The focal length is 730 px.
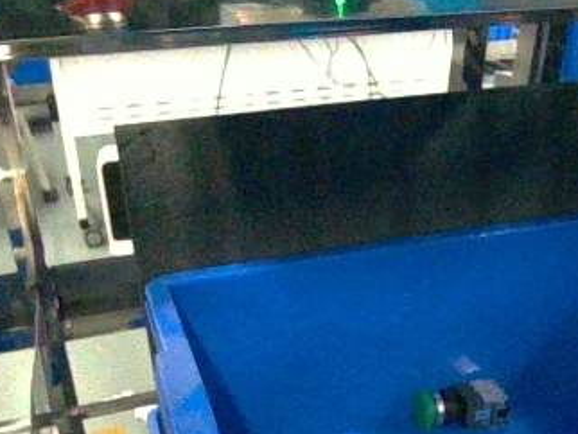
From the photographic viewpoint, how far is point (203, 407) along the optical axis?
0.365 m

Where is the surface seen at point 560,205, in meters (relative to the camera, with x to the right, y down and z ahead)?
(0.230, -0.010, 0.611)

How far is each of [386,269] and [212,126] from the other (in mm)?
167

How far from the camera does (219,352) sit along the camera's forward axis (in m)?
0.538

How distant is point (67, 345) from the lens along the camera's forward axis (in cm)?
99.0

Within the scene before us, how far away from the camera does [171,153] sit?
1.699 ft

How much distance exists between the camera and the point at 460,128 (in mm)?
568

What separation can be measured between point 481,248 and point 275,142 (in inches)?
7.27

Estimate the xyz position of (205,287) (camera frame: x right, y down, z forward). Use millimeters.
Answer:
(-59, 51, 521)

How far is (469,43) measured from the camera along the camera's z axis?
0.985m

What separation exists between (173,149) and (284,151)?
78mm

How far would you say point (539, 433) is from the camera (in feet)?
1.893

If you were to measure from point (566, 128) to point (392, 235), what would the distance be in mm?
170

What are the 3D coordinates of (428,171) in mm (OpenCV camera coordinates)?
(108, -35, 569)

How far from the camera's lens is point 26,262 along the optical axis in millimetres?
910

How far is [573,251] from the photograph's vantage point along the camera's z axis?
1.977 ft

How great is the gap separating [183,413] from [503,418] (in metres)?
0.327
